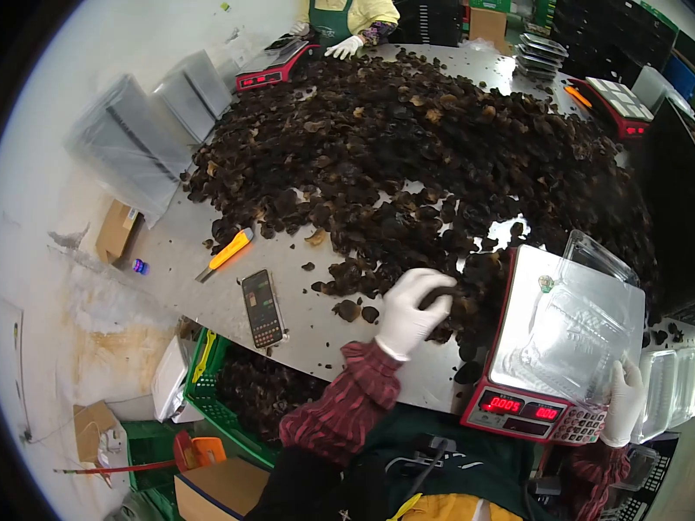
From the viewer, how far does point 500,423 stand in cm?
31.6

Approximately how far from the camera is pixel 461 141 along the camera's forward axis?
49.8 centimetres

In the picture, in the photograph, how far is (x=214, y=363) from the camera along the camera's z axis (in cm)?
90.9

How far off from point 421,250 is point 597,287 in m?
0.33

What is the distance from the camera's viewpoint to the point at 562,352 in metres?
0.28

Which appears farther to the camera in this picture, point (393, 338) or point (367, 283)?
point (367, 283)

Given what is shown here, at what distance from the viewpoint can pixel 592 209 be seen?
1.270 feet

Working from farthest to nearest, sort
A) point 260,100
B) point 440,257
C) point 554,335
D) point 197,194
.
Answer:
point 260,100, point 197,194, point 440,257, point 554,335

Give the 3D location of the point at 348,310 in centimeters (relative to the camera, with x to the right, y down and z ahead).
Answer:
(0.0, 9.2, 48.7)

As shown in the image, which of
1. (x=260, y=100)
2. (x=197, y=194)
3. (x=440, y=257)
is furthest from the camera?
(x=260, y=100)

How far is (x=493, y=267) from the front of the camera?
445 mm

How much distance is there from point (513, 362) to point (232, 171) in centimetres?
72.6

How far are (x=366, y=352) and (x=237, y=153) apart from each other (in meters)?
0.67

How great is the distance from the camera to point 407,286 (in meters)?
0.33

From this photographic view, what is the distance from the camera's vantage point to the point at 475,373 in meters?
0.38

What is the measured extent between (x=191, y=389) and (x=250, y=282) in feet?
2.06

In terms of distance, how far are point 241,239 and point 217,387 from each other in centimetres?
68.4

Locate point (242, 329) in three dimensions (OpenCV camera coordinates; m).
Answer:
(-0.236, 0.148, 0.548)

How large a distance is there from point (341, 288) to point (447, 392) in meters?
0.28

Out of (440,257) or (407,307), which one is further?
(440,257)

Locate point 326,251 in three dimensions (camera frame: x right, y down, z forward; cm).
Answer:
(-4.5, -1.9, 56.5)

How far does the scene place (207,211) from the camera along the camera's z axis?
2.426ft
